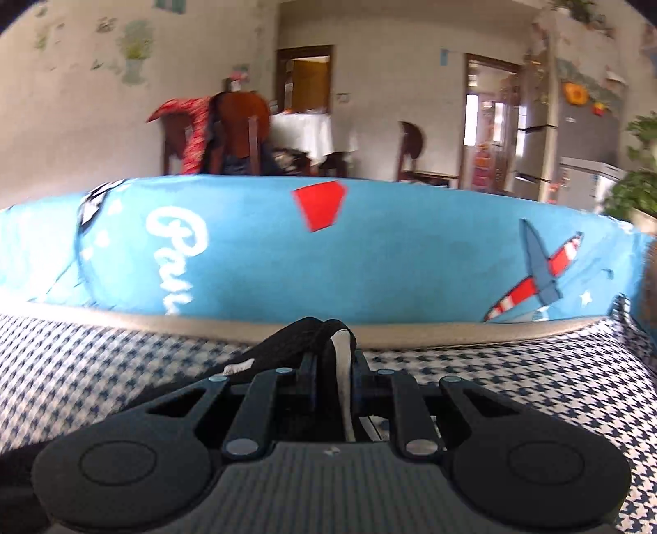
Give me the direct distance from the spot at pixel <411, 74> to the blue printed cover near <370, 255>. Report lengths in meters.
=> 3.957m
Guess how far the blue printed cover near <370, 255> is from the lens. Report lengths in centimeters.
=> 34.3cm
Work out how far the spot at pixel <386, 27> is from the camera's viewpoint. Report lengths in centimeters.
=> 286.5cm
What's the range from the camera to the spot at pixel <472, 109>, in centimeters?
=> 324.1cm
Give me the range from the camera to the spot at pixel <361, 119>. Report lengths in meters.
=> 3.545m
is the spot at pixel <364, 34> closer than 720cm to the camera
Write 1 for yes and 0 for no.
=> 1
